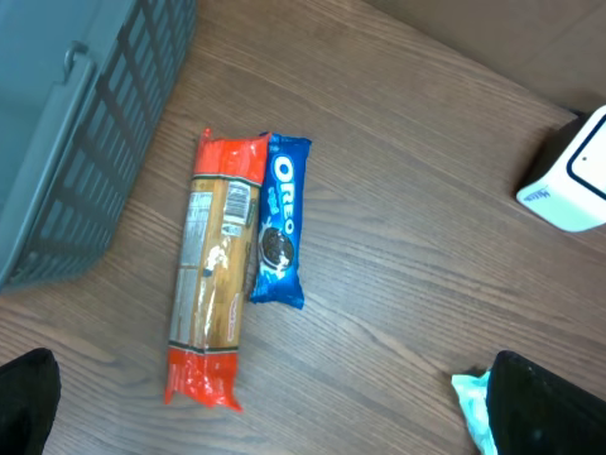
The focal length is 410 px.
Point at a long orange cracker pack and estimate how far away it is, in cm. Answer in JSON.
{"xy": [231, 158], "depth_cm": 44.3}
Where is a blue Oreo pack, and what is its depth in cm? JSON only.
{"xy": [279, 288], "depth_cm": 44.1}
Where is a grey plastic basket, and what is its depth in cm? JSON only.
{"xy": [18, 87], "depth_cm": 47.1}
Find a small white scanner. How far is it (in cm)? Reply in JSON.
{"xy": [604, 152], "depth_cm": 44.7}
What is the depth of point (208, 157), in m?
0.45
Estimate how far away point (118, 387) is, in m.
0.44
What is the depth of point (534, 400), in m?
0.07
